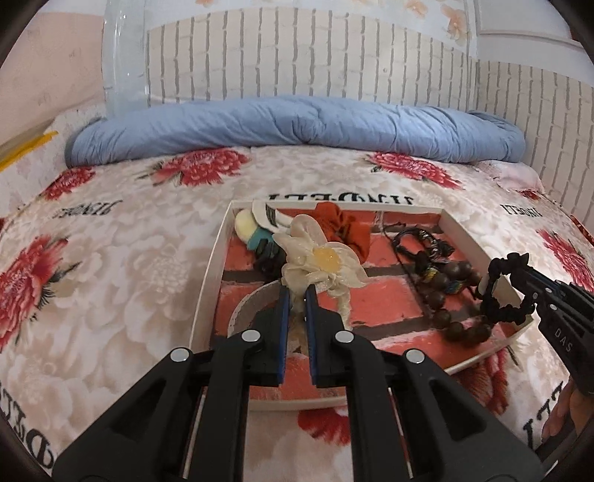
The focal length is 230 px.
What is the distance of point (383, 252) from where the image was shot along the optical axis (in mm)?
271

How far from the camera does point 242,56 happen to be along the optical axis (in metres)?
0.79

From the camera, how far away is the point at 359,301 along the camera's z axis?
20.7 cm

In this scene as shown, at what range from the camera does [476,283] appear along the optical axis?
193 millimetres

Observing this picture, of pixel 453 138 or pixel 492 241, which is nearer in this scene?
pixel 492 241

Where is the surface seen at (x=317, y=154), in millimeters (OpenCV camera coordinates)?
(57, -225, 601)

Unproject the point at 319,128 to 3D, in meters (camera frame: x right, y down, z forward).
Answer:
(0.066, -0.320, 0.629)

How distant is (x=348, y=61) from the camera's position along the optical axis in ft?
2.74

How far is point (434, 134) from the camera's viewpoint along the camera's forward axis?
2.104 feet

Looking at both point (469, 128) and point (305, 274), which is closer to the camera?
point (305, 274)

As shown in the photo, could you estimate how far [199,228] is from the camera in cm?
29.5

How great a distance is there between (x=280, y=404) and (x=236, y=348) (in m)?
0.07

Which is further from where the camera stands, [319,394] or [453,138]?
[453,138]

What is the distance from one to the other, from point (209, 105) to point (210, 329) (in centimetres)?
72.8

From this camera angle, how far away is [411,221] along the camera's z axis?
326 millimetres

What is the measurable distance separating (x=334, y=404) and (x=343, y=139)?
2.206 ft

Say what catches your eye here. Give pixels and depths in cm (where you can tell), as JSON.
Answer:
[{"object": "white tray", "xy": [214, 267], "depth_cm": 20.2}, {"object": "floral bedspread", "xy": [111, 260], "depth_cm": 22.9}, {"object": "cream flower hair tie", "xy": [319, 260]}]

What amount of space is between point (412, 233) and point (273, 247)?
0.691 feet
